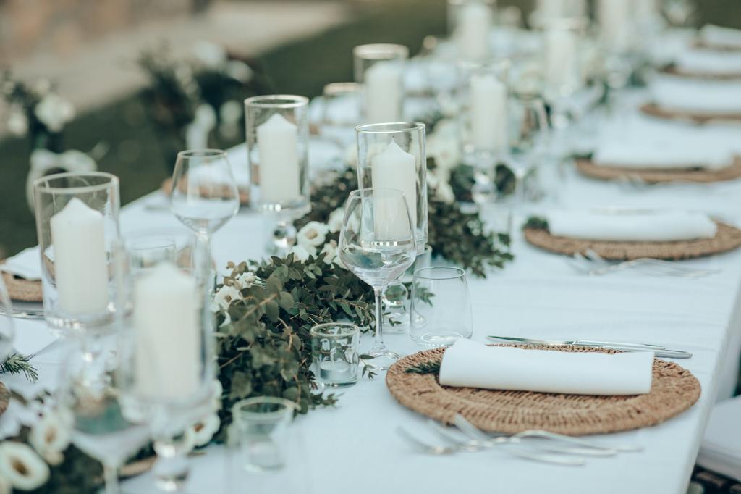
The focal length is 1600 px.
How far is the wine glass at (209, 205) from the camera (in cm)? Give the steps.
Edges: (209, 149), (209, 250)
Actual size across the view ≈ 13.1 cm
Size in pixels = 250 − 149 = 101 px
Depth = focal length × actual size / size in pixels = 1600 × 13.1 / 101 = 207.5 cm
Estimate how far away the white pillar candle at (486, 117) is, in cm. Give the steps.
Edges: (487, 73), (490, 151)
Actual size across the view ≈ 12.0 cm
Size in pixels = √((490 − 487)² + (151 − 73)²) = 78 px
Depth = focal length × actual size / size in pixels = 1600 × 12.0 / 78 = 246.2 cm
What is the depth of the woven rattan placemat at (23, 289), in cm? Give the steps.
Edges: (0, 272), (41, 301)
Actual size across the view ≈ 6.9 cm
Size in pixels = √((41 − 0)² + (301 − 272)²) = 50 px
Depth = focal length × actual size / size in pixels = 1600 × 6.9 / 50 = 220.8 cm
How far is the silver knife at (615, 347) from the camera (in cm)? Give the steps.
Edges: (490, 335), (692, 354)
Actual size across the view ≈ 24.7 cm
Size in pixels = √((692 − 490)² + (354 − 335)²) = 203 px
Depth = focal length × actual size / size in pixels = 1600 × 24.7 / 203 = 194.7 cm
